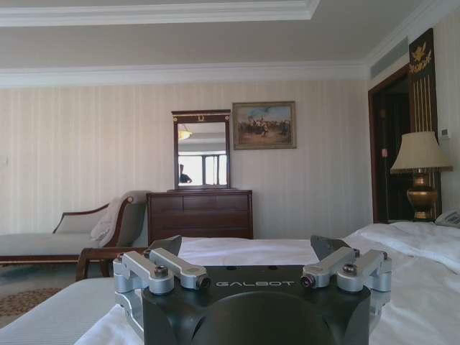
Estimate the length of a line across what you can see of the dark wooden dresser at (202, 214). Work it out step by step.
Physical span ≈ 111.9 cm
Edge pixels: (148, 217), (251, 212)
Span in pixels = √((251 − 148)² + (217 − 212)²) = 103 px
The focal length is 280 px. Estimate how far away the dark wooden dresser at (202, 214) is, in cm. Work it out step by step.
Distance from the camera = focal length × physical span / span in pixels = 280 × 111.9 / 103 = 304.2 cm
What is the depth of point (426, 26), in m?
2.50
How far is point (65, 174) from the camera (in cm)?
353.0
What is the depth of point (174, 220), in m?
3.05
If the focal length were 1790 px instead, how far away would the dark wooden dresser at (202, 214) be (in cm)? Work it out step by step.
Distance from the camera = focal length × physical span / span in pixels = 1790 × 111.9 / 103 = 1944.7 cm
